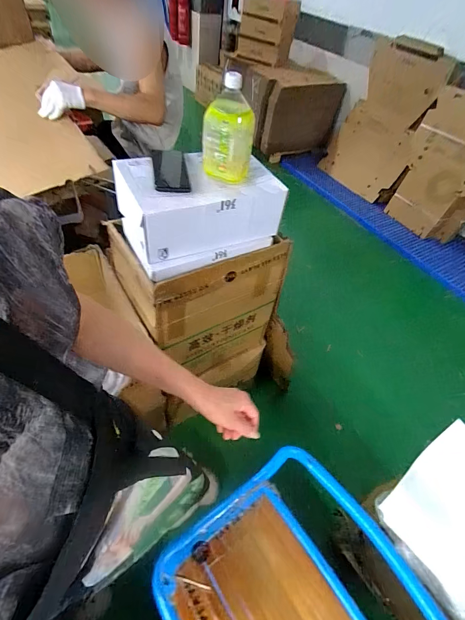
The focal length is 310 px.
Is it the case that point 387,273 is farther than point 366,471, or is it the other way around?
point 387,273

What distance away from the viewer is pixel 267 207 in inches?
28.25

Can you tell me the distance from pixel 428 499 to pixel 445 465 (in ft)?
0.301

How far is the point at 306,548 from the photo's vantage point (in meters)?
0.566

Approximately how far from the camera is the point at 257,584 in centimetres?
53.2

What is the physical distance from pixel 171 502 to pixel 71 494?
460 mm

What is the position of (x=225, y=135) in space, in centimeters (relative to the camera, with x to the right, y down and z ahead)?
(-1.3, -34.9, 62.5)

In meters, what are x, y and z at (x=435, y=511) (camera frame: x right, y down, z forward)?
(0.490, 0.485, 0.754)

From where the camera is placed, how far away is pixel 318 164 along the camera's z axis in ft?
8.296

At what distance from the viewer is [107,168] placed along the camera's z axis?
2.963ft

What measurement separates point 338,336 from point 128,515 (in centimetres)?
184.7

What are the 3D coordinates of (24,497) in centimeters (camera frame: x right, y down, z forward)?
(-12.2, 11.0, 18.4)

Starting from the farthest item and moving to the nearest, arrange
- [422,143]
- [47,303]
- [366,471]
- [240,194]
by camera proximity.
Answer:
[422,143] > [366,471] > [240,194] > [47,303]

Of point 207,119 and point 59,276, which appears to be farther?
point 207,119

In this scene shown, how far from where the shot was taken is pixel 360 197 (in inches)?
94.46

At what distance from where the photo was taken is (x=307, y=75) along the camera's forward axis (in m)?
2.075

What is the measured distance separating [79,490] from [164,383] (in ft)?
0.704

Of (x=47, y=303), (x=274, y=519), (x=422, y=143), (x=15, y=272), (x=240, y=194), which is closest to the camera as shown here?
(x=15, y=272)

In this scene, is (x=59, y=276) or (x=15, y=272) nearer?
(x=15, y=272)

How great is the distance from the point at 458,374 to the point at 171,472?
167.0 cm

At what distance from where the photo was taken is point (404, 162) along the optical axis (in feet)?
6.970

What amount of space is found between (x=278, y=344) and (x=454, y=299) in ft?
4.804

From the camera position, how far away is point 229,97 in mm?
607
